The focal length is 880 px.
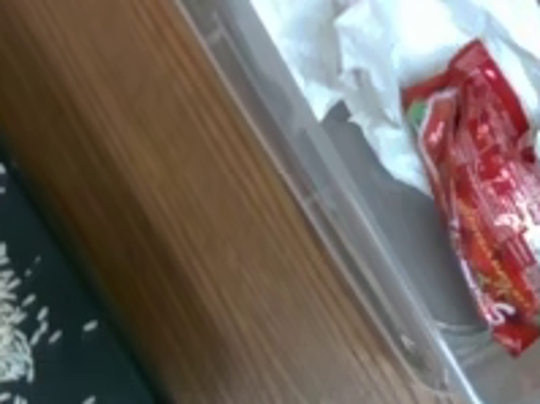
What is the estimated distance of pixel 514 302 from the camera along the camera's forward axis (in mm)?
393

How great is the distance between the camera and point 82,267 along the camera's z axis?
41.2cm

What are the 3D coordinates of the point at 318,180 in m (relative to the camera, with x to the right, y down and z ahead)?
(0.024, -0.010, 0.416)

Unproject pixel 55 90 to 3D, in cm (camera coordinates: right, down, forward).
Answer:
(-9.0, -4.7, 42.7)

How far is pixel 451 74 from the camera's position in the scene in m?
0.390

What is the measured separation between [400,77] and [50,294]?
0.179 meters

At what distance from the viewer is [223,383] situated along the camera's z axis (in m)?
0.413

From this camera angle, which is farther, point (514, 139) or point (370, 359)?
point (370, 359)

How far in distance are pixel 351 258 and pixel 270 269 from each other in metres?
0.038

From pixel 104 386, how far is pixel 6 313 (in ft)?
0.165

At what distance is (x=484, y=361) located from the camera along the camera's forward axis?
412mm

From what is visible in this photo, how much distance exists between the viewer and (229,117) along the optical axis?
16.96 inches

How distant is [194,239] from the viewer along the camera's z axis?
42.2 centimetres

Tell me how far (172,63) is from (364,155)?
0.313 feet

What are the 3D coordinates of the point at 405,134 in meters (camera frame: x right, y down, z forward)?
(0.063, -0.031, 0.407)

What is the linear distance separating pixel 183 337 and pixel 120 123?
100 mm

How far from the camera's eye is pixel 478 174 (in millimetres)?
389

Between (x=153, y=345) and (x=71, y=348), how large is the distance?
34mm

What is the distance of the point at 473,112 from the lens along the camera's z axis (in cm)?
38.7
